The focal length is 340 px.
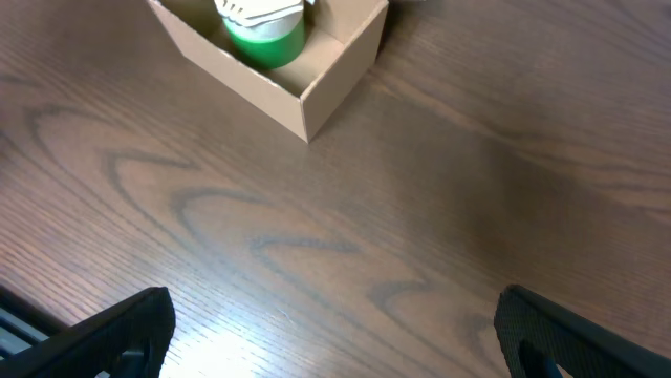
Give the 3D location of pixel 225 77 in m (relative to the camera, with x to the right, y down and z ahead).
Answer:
(-0.117, -0.121, 0.372)

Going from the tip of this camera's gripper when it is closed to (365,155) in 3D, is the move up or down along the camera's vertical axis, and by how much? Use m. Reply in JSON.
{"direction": "up", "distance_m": 0.070}

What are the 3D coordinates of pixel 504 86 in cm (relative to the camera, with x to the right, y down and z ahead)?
(20.8, -12.1, 40.8)

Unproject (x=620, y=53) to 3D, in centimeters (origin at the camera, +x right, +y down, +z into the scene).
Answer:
(35.9, -16.8, 42.1)

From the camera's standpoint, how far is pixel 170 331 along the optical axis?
0.315 feet

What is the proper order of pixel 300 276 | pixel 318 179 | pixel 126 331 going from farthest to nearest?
pixel 318 179, pixel 300 276, pixel 126 331

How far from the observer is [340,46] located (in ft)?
1.362

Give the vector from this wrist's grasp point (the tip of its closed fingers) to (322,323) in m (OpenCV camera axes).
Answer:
(-0.010, 0.102, 0.246)

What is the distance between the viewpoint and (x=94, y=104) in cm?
39.4

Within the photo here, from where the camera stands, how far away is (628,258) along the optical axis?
0.360m

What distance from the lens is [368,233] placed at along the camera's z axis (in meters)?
0.363

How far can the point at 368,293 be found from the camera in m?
0.348

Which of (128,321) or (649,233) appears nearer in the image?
(128,321)

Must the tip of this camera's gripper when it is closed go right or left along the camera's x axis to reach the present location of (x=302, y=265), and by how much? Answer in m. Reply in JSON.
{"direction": "left", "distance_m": 0.031}

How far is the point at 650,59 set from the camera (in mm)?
419

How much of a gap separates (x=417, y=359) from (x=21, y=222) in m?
0.438

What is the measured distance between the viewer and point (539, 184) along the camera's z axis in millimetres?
379

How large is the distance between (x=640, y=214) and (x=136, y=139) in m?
0.568

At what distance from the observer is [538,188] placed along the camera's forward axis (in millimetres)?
378

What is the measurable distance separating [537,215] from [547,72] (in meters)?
0.181

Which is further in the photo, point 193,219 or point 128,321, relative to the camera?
point 193,219

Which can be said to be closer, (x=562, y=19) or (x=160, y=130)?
(x=160, y=130)

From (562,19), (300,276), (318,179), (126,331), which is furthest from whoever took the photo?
(562,19)

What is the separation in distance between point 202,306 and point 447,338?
0.248 m

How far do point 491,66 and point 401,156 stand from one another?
0.543 feet

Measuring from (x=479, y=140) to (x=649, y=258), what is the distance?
0.708 ft

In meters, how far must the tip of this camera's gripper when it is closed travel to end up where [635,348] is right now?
0.065
